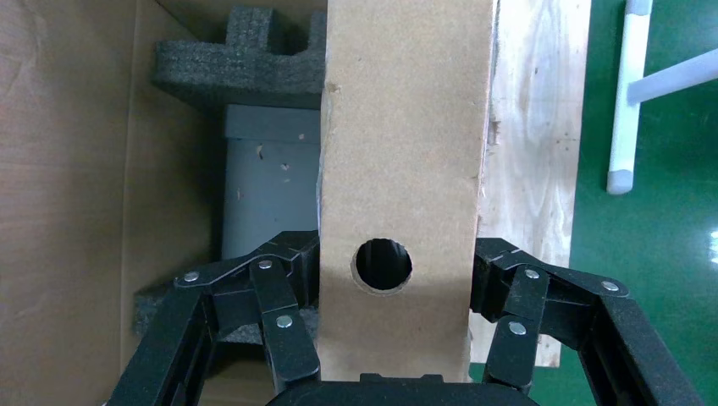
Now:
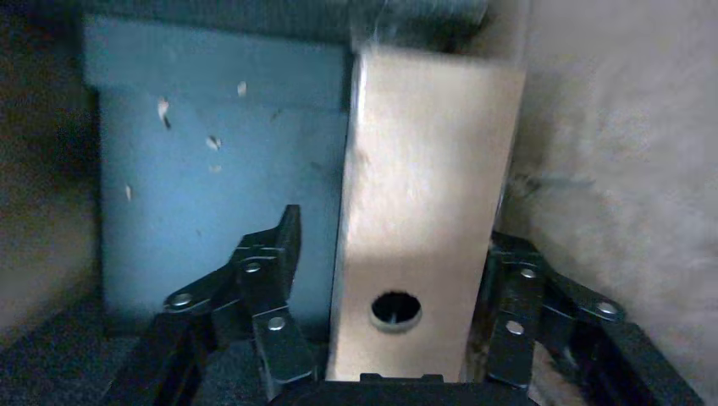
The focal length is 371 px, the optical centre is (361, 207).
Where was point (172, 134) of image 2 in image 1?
[263, 161]
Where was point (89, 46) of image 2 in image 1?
[227, 118]
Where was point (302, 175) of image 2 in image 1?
hidden
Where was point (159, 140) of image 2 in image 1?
[256, 165]
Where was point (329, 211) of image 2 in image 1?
hidden
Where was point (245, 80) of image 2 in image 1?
[303, 133]
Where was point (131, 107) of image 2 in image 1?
[243, 148]
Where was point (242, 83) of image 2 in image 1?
[302, 134]
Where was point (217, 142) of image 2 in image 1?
[287, 166]
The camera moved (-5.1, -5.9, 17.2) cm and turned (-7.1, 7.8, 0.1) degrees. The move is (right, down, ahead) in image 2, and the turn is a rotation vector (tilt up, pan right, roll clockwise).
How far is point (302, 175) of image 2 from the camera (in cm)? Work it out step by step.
Match in image 1: hidden, so can't triangulate
Estimated depth ≈ 26.1 cm
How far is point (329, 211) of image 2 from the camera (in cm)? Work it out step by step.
Match in image 1: hidden, so can't triangulate
Estimated depth ≈ 26.9 cm
